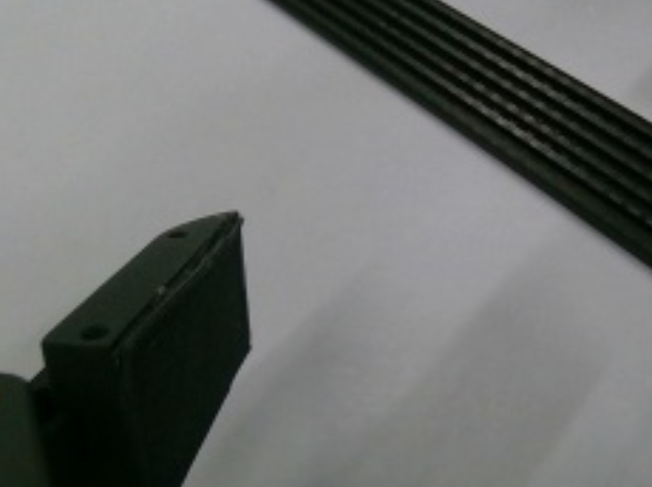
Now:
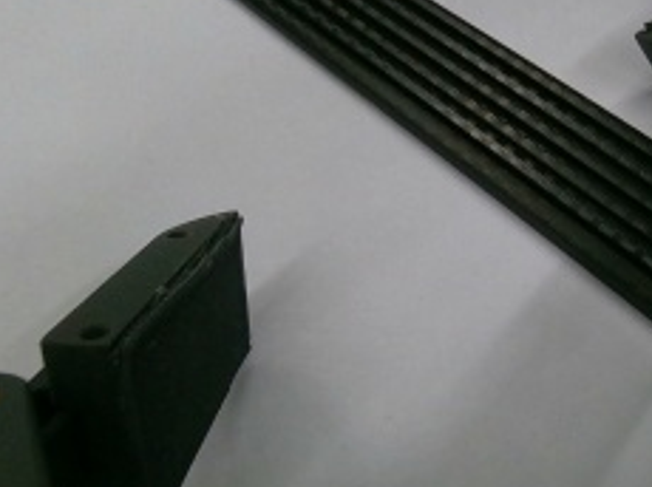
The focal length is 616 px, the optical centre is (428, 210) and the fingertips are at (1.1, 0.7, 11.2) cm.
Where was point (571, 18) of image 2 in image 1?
[623, 45]
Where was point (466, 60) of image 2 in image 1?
[535, 89]
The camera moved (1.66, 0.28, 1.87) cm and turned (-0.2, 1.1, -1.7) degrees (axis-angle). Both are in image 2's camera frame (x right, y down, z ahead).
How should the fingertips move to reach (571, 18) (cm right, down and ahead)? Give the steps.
Same point in image 1: (623, 45)
Lens distortion: small
Corrected for the turn = (623, 45) rotated by (0.2, -1.1, 1.7) degrees = (615, 49)
Disparity in x = 615 - 571 = 44 px
Pixels from centre = 615 - 428 = 187 px
Depth = (focal length * move right - pixels from centre * move ahead) / disparity = (616 * 1.66 - 187 * 1.87) / 44 = (1022.56 - 349.69) / 44 = 672.87 / 44 = 15.3 cm
Right of the camera = (x - centre x) * depth / focal length = (571 - 428) * 15.3 / 616 = 3.6 cm
Down from the camera = (y - centre y) * depth / focal length = (18 - 210) * 15.3 / 616 = -4.8 cm
Offset = (right, down, depth) - fingertips = (3.6, -4.8, 15.3) - (1.1, 0.7, 11.2) = (2.5, -5.5, 4.1) cm
Between the fingers? no
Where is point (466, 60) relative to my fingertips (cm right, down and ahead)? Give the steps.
Same point in image 1: (535, 89)
Lens distortion: small
Corrected for the turn = (535, 89) rotated by (0.2, -1.1, 1.7) degrees = (526, 90)
Disparity in x = 526 - 466 = 60 px
Pixels from centre = 526 - 428 = 98 px
Depth = (focal length * move right - pixels from centre * move ahead) / disparity = (616 * 1.66 - 98 * 1.87) / 60 = (1022.56 - 183.26) / 60 = 839.3 / 60 = 14.0 cm
Right of the camera = (x - centre x) * depth / focal length = (466 - 428) * 14.0 / 616 = 0.9 cm
Down from the camera = (y - centre y) * depth / focal length = (60 - 210) * 14.0 / 616 = -3.4 cm
Offset = (right, down, depth) - fingertips = (0.9, -3.4, 14.0) - (1.1, 0.7, 11.2) = (-0.2, -4.1, 2.8) cm
Between the fingers? no
